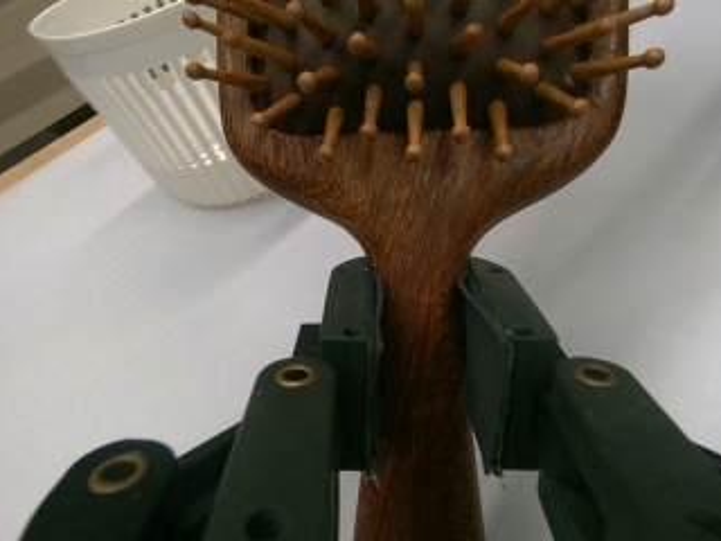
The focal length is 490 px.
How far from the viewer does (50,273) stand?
27.7 cm

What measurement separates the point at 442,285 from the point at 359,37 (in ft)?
0.14

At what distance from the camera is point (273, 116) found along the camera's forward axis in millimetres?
84

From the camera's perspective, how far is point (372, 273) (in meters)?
0.09

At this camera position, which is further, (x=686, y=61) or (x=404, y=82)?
(x=686, y=61)

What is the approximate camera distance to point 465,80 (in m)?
0.08

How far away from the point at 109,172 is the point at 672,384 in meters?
0.34

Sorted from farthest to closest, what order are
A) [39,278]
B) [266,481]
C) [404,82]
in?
[39,278], [404,82], [266,481]

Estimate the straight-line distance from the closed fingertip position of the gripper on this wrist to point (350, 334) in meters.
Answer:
0.04

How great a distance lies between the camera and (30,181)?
362 mm

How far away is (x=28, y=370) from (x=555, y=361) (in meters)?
0.24

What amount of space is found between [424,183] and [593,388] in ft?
0.14

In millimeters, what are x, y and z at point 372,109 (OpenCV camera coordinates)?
(2, -27, 82)

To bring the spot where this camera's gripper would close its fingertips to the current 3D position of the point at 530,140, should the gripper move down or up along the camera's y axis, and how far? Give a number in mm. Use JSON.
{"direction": "up", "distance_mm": 29}

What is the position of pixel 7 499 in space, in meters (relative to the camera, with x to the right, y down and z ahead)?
(-0.133, 0.086, 0.185)

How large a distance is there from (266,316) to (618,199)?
0.15 m

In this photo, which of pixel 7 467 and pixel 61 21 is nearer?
pixel 7 467

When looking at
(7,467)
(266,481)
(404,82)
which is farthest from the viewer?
(7,467)

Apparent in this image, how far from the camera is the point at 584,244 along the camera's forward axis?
7.35 inches

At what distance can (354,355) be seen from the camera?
0.07 metres

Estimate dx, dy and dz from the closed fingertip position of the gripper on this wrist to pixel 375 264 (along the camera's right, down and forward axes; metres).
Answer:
(-0.009, -0.009, -0.025)

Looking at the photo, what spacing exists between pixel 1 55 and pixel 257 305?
51.59 inches

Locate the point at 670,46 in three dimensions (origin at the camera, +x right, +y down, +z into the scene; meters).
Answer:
(0.164, -0.119, 0.255)

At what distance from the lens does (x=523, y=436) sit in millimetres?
73

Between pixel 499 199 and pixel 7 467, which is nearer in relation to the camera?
pixel 499 199

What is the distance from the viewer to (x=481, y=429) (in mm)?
81

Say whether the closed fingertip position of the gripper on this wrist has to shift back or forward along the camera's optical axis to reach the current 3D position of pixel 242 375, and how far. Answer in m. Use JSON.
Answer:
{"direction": "forward", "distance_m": 0.079}
